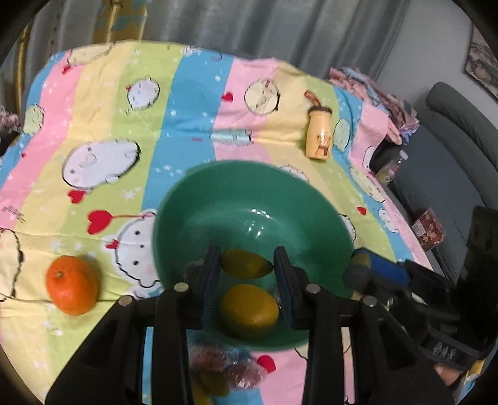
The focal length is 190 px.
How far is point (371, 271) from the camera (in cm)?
10.0
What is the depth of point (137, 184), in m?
0.26
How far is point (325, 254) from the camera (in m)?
0.22
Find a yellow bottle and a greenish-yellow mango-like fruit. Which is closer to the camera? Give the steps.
Yellow bottle: pixel (318, 135), depth ≈ 42.9 cm
Greenish-yellow mango-like fruit: pixel (246, 263), depth ≈ 11.1 cm
Compare the depths: 11.1 < 42.9
Answer: greenish-yellow mango-like fruit
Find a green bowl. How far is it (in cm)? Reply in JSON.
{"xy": [199, 215], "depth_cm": 23.3}
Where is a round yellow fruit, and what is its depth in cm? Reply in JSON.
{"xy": [249, 307], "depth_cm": 14.8}
